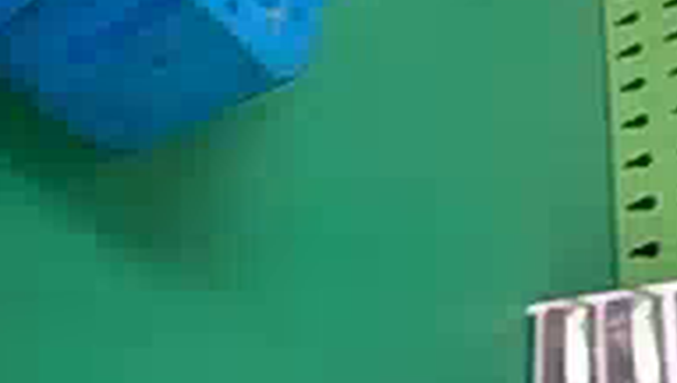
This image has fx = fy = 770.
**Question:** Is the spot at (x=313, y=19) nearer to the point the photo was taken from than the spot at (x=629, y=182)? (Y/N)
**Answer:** Y

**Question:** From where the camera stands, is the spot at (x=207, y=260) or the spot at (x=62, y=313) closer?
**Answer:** The spot at (x=62, y=313)

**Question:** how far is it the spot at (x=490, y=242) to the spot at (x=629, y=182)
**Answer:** 27.4 cm

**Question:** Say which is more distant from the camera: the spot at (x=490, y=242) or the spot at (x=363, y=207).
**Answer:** The spot at (x=490, y=242)

